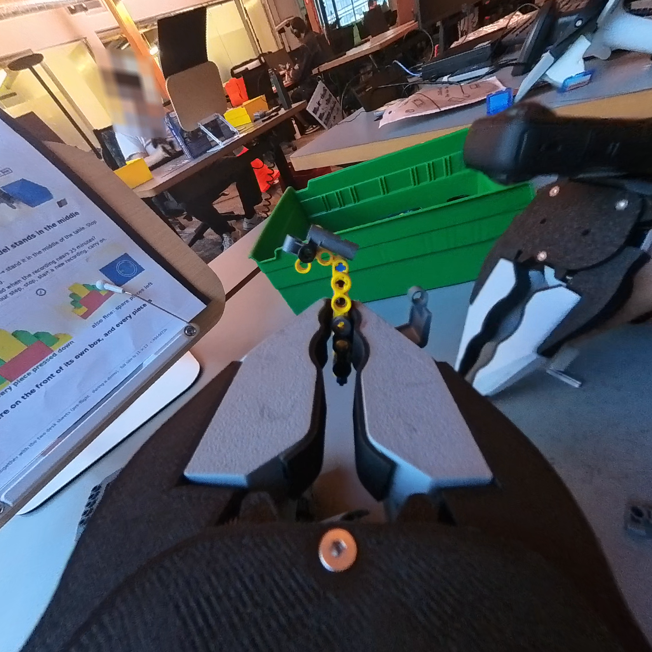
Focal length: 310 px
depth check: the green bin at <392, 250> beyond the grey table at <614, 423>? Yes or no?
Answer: Yes.
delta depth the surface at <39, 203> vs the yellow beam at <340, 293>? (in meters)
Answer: 0.181 meters.
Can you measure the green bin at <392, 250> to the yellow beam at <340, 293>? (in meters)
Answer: 0.219 meters.
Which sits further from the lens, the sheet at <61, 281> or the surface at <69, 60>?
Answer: The surface at <69, 60>.
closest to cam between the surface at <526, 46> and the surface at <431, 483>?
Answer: The surface at <431, 483>.
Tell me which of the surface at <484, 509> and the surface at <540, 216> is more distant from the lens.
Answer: The surface at <540, 216>.
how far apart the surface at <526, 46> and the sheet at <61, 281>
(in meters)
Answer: 0.805 meters.
